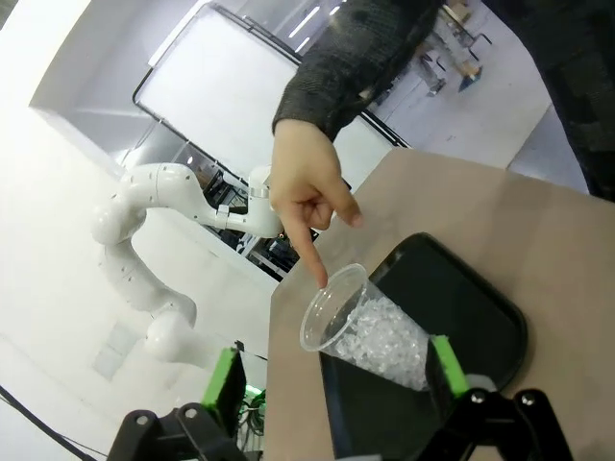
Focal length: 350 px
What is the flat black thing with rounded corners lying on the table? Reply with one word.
Tray

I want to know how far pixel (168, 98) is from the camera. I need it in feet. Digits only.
7.2

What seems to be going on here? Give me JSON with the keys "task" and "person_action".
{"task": "gripper handling a clear cup filled with clear pieces", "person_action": "pointing a finger at the cup's rim"}

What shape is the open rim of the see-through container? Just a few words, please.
Round, like a circle

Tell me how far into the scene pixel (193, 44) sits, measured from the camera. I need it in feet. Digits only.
7.0

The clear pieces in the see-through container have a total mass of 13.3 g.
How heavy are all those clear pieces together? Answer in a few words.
13.3 g

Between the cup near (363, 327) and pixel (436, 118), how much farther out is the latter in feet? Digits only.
10.2

